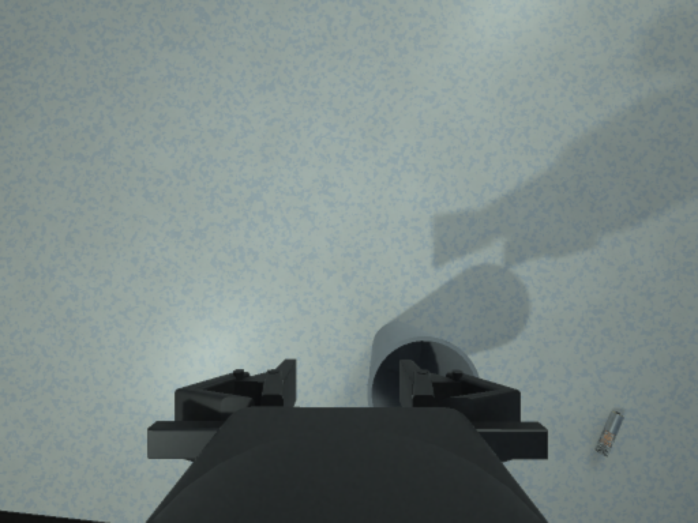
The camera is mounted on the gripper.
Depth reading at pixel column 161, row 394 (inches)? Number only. 12.3
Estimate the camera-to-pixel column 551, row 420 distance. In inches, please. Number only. 12.1
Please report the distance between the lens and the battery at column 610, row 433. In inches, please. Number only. 11.8
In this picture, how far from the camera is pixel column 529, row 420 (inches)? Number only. 12.2
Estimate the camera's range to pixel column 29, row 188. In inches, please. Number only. 12.5
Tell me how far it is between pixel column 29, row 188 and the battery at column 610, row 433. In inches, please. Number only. 25.9
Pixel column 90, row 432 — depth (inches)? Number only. 12.3
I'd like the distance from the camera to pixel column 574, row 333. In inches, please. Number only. 12.2
